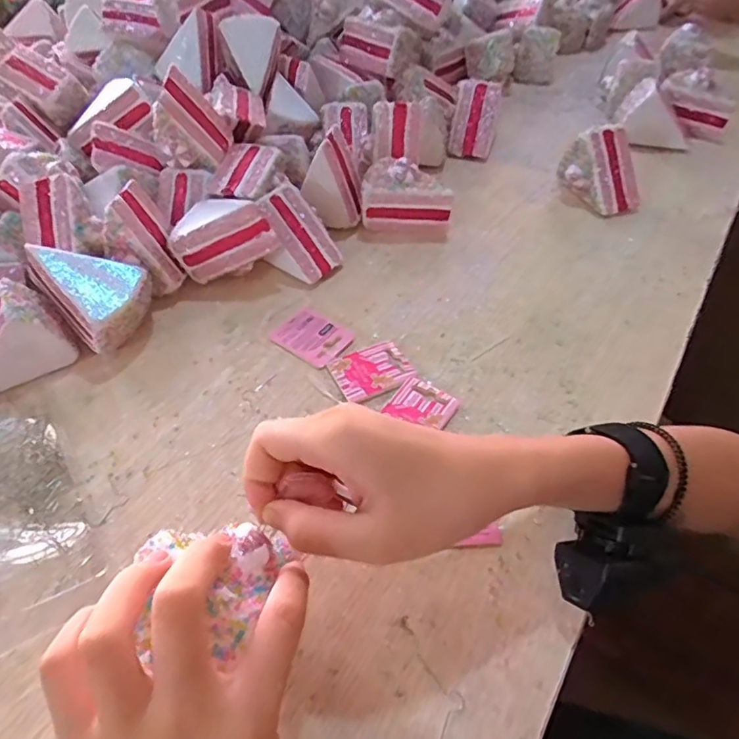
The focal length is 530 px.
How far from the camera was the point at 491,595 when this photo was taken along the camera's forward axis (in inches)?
12.05

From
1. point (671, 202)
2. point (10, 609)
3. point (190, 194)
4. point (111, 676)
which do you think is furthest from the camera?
point (671, 202)

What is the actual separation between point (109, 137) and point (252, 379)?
29.3 centimetres

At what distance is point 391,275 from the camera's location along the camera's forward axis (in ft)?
1.642

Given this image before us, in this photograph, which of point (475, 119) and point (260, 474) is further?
point (475, 119)

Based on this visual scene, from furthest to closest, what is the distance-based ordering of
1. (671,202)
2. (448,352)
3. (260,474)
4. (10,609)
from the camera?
(671,202)
(448,352)
(10,609)
(260,474)

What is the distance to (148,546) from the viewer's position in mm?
232

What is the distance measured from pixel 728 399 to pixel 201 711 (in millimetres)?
1026

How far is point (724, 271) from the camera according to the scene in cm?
93.5

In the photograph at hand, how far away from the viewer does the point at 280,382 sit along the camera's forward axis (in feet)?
1.355

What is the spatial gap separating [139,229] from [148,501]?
0.746 feet

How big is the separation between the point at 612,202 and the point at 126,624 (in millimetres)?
560

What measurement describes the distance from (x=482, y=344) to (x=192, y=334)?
0.244m

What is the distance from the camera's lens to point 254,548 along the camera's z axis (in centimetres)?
24.1

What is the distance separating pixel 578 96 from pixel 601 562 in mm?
698

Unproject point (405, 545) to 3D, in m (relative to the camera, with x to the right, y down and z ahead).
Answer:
(0.016, 0.076, 0.229)

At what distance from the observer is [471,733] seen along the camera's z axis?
26.2 cm

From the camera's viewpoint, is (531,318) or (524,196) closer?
(531,318)

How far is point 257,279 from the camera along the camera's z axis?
0.495 meters

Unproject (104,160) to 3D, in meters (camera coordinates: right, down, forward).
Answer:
(-0.248, -0.196, 0.494)

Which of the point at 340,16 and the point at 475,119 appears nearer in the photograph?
the point at 475,119

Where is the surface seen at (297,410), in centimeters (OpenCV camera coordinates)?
(-5.4, 3.1, 39.5)

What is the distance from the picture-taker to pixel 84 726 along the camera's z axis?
181 mm
